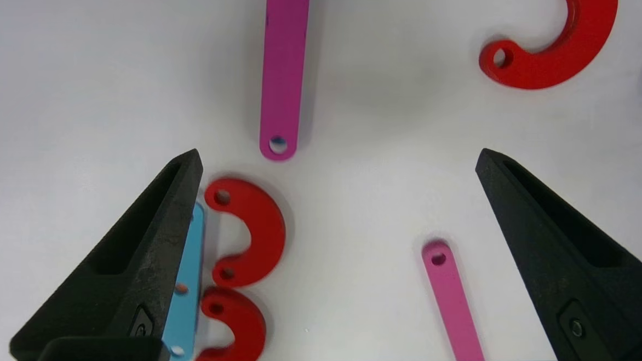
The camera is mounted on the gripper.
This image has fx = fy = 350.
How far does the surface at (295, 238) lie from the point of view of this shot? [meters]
0.216
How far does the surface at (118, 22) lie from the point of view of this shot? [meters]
0.175
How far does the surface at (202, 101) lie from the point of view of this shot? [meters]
0.188
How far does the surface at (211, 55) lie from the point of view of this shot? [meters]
0.181
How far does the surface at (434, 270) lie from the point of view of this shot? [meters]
0.219
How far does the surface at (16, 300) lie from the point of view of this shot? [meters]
0.227
